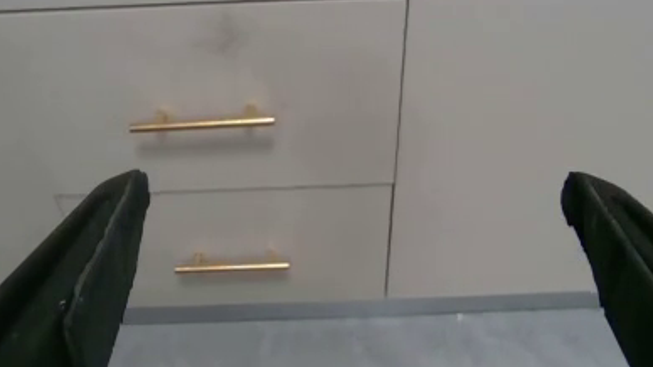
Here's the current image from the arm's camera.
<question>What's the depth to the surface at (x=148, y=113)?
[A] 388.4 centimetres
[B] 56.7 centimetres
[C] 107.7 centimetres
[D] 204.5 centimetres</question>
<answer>[B]</answer>
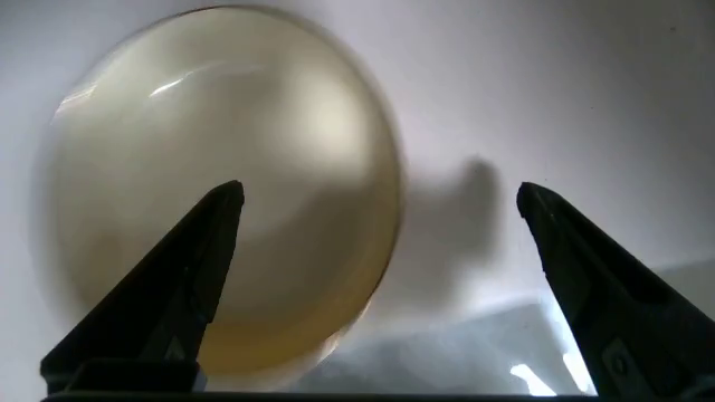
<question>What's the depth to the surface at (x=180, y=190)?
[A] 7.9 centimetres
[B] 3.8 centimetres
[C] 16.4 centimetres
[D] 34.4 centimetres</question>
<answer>[C]</answer>
